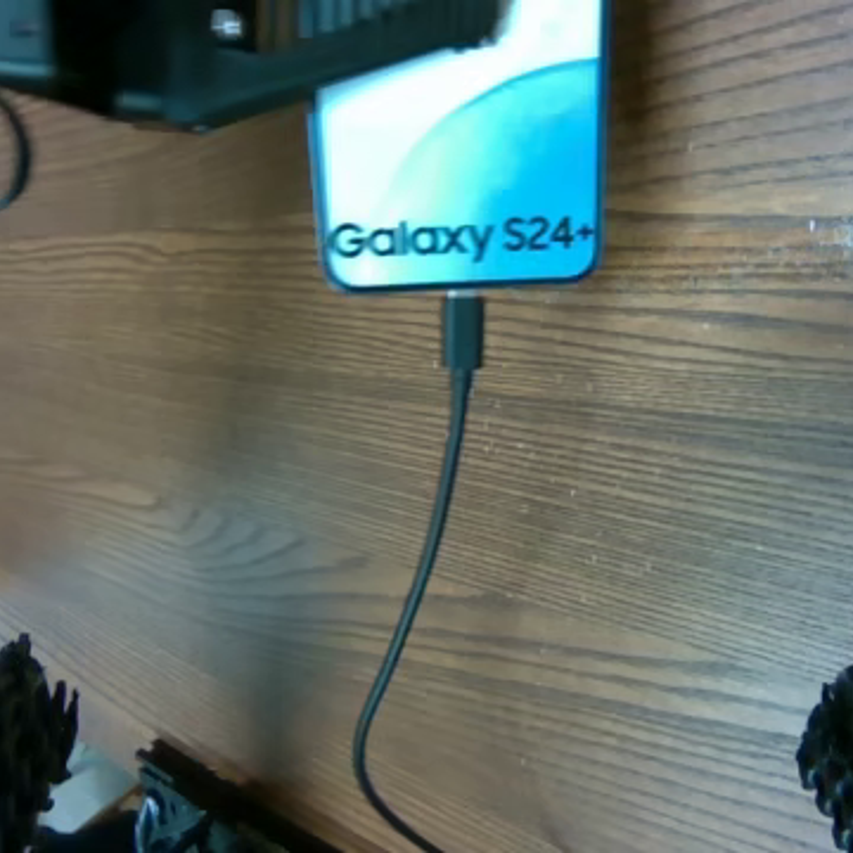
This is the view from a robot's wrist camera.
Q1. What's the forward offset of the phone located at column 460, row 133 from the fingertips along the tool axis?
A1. 13.3 cm

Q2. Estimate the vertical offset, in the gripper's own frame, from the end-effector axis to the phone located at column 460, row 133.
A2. 5.7 cm up

